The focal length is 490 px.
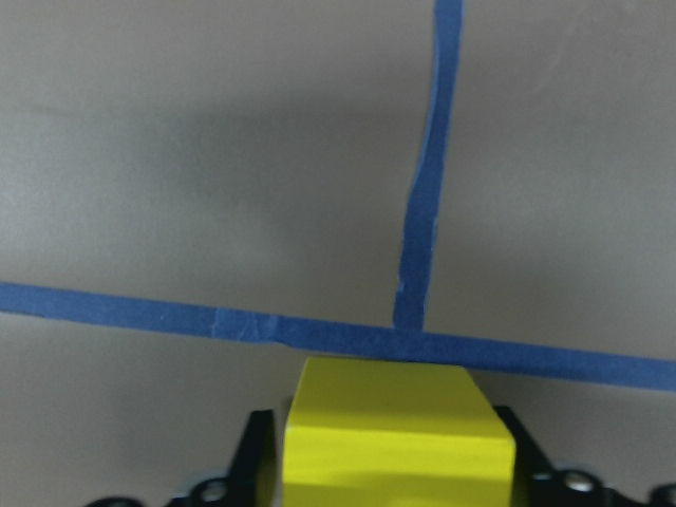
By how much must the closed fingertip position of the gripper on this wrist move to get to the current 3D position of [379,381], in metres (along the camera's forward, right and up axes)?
(-0.024, -0.002, 0.022)

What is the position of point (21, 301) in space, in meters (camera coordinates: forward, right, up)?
(0.155, -0.102, -0.016)

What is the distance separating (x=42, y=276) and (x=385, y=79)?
12.4 centimetres

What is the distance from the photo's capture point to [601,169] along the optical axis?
15.0 cm

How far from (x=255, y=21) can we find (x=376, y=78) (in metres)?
0.040

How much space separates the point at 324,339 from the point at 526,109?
95 millimetres

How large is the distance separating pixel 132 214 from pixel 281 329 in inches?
2.31

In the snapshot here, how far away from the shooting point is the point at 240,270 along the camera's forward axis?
154 millimetres

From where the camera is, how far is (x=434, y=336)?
155 millimetres

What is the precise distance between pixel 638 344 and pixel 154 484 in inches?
6.40

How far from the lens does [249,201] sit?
152mm

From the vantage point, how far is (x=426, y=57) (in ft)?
0.484

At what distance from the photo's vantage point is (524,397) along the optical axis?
0.157 m

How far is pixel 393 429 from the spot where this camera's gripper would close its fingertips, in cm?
5.6

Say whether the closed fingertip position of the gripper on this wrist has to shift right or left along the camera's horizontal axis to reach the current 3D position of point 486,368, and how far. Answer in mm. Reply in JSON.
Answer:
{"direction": "right", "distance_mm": 34}

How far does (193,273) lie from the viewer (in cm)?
15.4

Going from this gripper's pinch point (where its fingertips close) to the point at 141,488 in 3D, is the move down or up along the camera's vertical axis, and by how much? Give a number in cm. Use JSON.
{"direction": "down", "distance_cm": 1.9}

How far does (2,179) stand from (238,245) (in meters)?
0.076

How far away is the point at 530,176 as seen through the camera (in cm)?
15.1

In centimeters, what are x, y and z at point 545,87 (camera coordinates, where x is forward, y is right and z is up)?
(14.8, 6.2, 5.0)

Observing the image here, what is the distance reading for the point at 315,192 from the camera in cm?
15.2

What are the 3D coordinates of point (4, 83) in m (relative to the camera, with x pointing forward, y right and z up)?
(0.150, -0.104, 0.052)
